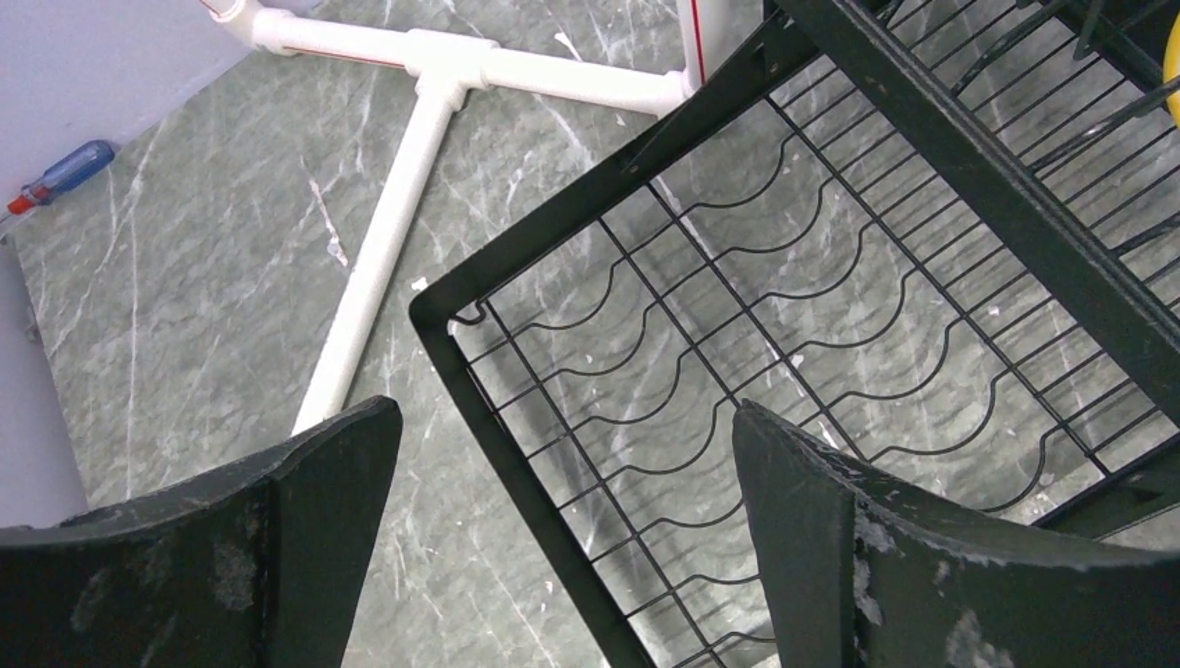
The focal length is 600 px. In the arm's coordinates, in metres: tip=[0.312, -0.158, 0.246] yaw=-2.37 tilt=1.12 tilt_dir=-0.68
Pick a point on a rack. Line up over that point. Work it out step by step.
Rack: pixel (768, 263)
Where the gripper would land: (662, 446)
Offset right in the picture ≈ 0.068 m
Offset up in the picture ≈ 0.111 m
Picture right, in the arm's axes = (cos(yaw), sin(yaw)) = (cos(-2.37), sin(-2.37)) = (-0.717, -0.697)
Picture up, in the arm's axes = (-sin(yaw), cos(yaw)) = (0.697, -0.717)
Move = offset right * picture right + offset up * picture up = 0.068 * (-0.717, -0.697) + 0.111 * (0.697, -0.717) = (0.029, -0.127) m
Goal = tip + move = (0.312, -0.158) + (0.029, -0.127) = (0.341, -0.285) m
Length of the move = sqrt(0.029^2 + (-0.127)^2) = 0.130 m
Already lined up (within 0.02 m)? 0.130 >= 0.02, so no
